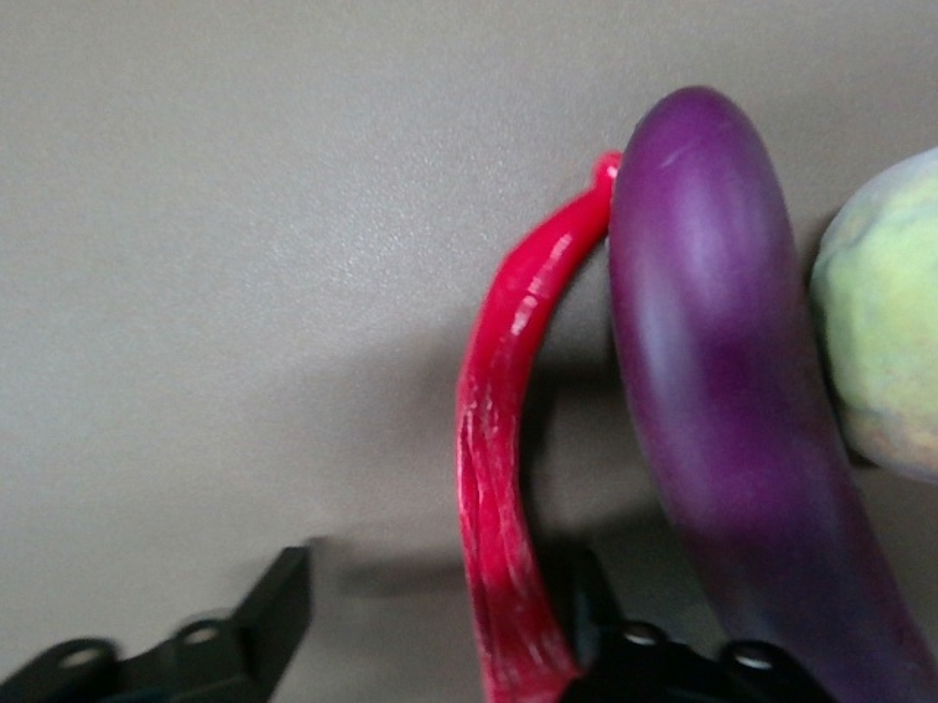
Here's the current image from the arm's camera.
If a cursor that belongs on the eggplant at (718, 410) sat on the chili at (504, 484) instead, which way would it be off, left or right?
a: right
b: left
b
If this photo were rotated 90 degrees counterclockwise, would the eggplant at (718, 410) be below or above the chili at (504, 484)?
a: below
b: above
b
